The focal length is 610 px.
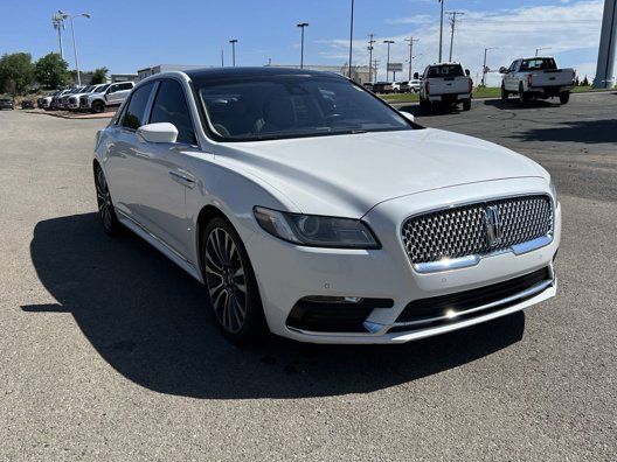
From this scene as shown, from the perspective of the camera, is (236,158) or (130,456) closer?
(130,456)

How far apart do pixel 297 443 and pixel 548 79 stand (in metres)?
25.7

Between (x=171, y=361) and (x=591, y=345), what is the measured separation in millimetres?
2502

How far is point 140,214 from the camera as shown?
5354 millimetres

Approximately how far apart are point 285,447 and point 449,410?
839mm

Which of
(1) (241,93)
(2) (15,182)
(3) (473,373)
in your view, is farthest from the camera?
(2) (15,182)

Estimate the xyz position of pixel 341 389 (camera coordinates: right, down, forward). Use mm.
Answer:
(176, 839, 3230)

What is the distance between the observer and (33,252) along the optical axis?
6063 mm

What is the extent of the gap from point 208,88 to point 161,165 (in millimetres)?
676

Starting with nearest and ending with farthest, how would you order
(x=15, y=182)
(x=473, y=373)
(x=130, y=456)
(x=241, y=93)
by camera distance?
(x=130, y=456) < (x=473, y=373) < (x=241, y=93) < (x=15, y=182)

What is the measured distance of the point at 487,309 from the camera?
3.31 metres

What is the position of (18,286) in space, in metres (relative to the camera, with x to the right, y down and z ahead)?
(-2.36, 0.45, 5.02)

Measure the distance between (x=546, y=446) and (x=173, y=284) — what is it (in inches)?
126

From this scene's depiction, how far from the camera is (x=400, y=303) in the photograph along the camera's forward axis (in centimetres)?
306

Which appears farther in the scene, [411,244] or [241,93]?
[241,93]

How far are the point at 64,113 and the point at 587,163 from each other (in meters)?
45.5

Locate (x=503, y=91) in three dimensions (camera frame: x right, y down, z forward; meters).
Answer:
(9.74, -6.99, 30.67)

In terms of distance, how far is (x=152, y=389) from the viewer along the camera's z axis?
3288mm

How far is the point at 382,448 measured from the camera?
271 cm

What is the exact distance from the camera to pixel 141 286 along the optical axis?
4.96 meters

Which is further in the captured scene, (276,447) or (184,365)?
(184,365)

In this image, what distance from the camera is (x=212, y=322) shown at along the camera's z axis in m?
4.18

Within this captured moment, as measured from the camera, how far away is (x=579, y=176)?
31.4 ft
